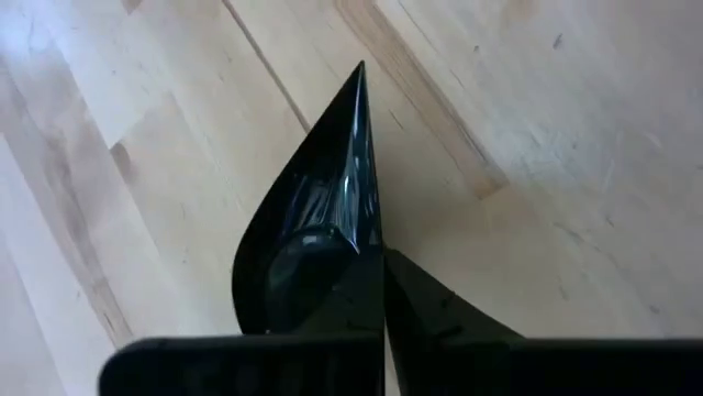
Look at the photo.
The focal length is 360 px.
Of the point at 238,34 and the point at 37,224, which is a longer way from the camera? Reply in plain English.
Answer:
Depth comparison of the point at 238,34 and the point at 37,224: the farther is the point at 37,224.
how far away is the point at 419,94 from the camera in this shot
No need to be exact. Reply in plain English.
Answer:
The distance from the camera to the point at 419,94 comes out to 0.12m.
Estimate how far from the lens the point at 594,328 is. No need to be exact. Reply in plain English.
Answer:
The depth of the point at 594,328 is 0.10m.
